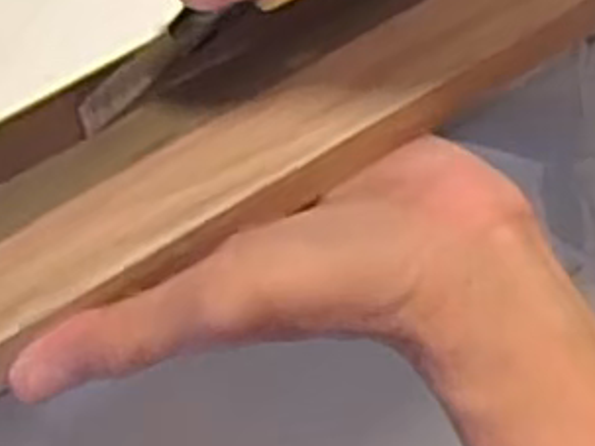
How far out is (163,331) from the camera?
317mm

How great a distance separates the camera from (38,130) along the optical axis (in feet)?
1.106

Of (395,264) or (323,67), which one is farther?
(323,67)

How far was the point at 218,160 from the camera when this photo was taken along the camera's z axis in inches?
13.48

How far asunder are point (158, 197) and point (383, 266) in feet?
0.221

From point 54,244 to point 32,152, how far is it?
0.084 feet

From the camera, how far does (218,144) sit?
1.128 feet

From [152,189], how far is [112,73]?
3.3cm

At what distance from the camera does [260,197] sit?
0.334 m

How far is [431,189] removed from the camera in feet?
1.081

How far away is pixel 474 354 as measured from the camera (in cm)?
31.0

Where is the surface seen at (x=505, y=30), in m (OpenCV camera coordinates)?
(0.062, -0.057, 0.354)

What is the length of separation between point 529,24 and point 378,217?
0.261ft

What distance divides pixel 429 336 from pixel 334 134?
67mm

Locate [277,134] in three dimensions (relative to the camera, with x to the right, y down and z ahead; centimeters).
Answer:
(-0.5, -2.5, 34.4)

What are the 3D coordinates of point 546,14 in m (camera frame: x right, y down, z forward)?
(0.074, -0.062, 0.354)

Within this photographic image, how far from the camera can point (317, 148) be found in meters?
0.340

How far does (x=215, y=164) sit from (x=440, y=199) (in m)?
0.064

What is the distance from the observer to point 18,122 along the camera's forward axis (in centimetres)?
33.6
